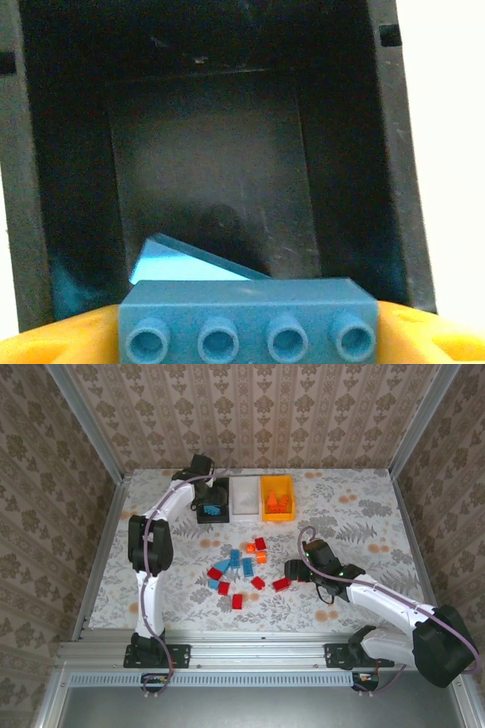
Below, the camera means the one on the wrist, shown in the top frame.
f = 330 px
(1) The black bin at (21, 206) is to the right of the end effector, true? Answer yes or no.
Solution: No
